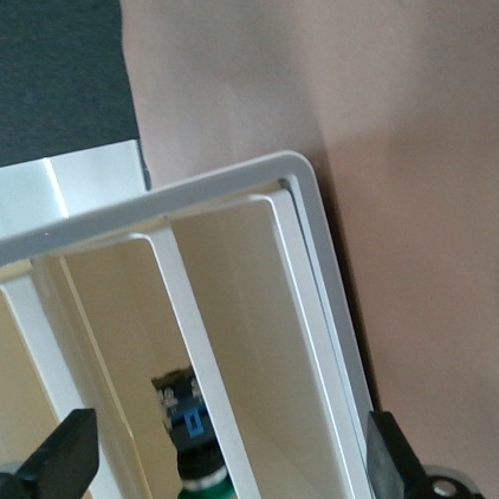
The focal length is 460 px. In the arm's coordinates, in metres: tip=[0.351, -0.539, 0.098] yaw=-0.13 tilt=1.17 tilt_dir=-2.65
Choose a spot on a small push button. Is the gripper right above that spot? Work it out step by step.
Small push button: pixel (188, 439)
Where the gripper would land: (444, 332)
Gap right in the picture ≈ -0.065 m
Gap up in the picture ≈ -0.091 m
Picture right, in the arm's axes = (cos(yaw), sin(yaw)) = (cos(-0.13), sin(-0.13)) = (0.992, -0.130)
Picture up, in the arm's axes = (-sin(yaw), cos(yaw)) = (0.130, 0.992)
Move = gap right * picture right + gap up * picture up = -0.065 * (0.992, -0.130) + (-0.091) * (0.130, 0.992) = (-0.076, -0.082) m
Goal = tip + move = (0.351, -0.539) + (-0.076, -0.082) = (0.275, -0.621) m
Length of the move = sqrt((-0.076)^2 + (-0.082)^2) = 0.112 m
Lined up (within 0.02 m)? 0.112 >= 0.02, so no
